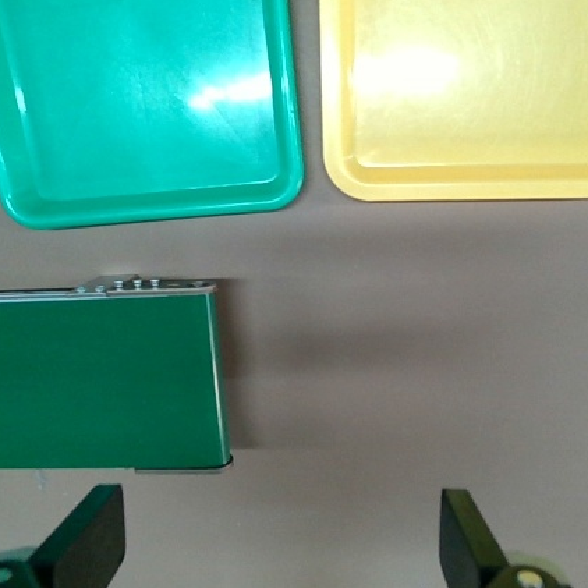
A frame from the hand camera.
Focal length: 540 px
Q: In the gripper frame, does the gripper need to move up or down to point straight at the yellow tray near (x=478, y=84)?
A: It's up.
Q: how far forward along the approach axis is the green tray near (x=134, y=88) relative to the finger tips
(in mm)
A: 298 millimeters forward.
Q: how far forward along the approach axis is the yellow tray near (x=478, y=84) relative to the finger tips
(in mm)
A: 281 millimeters forward.
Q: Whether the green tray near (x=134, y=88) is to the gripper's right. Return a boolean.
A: false
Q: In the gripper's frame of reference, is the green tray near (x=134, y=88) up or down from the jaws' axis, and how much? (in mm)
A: It's 203 millimeters up.
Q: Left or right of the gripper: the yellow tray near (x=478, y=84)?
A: The answer is right.
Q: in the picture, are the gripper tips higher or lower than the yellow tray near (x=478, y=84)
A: In the picture, the gripper tips appear lower than the yellow tray near (x=478, y=84).
